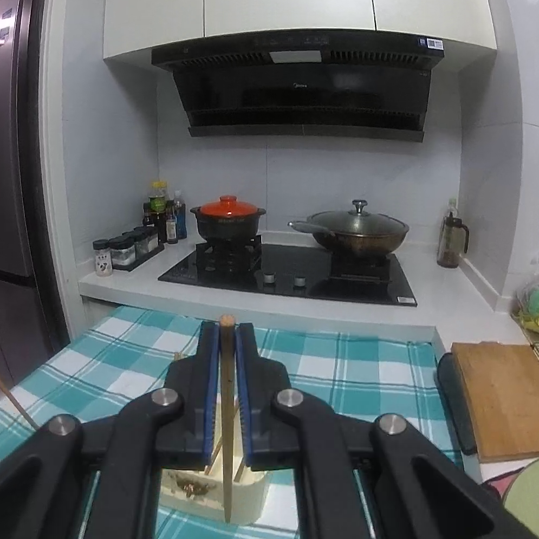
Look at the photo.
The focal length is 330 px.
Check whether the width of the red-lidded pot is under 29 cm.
yep
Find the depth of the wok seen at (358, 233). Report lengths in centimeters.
86.0
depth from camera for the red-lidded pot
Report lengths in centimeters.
102.6
